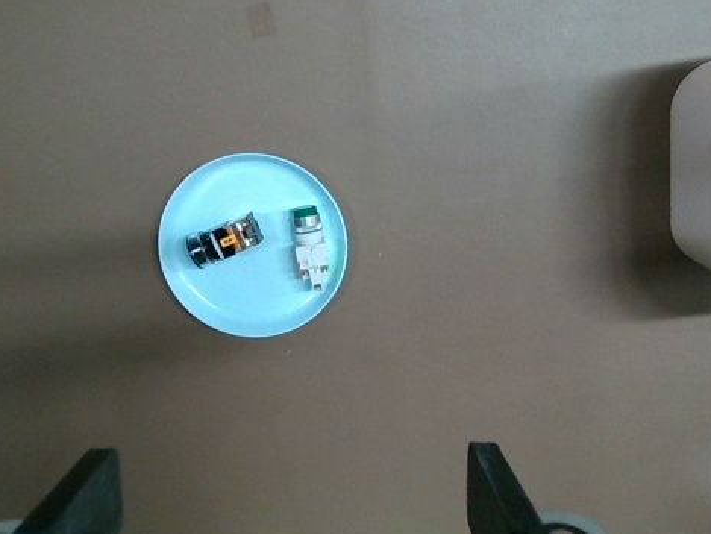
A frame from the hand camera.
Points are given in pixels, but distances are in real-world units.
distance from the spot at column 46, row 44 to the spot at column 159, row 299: 0.268 metres
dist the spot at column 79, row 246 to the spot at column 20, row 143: 0.114 metres
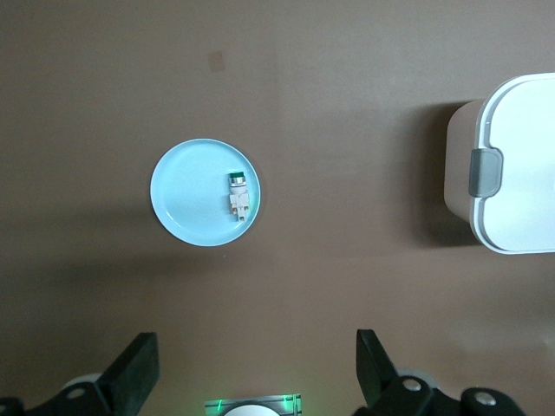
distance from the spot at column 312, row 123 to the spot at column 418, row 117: 0.180 metres
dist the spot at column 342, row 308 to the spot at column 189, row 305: 0.290 metres
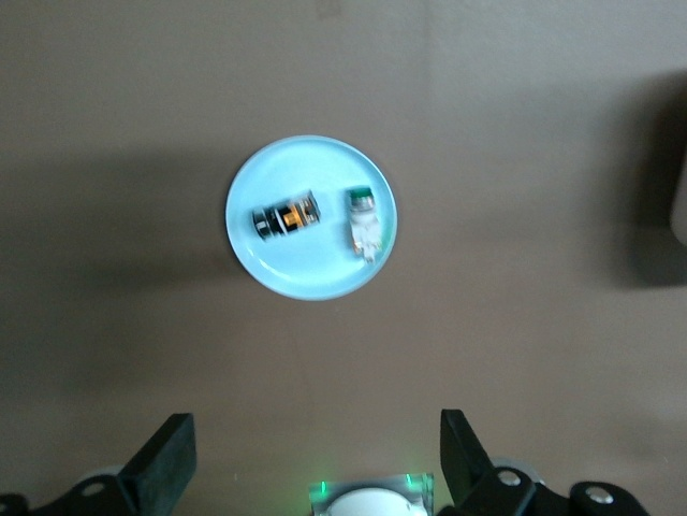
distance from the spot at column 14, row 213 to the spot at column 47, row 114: 0.120 metres
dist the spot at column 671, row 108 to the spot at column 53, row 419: 0.848 metres
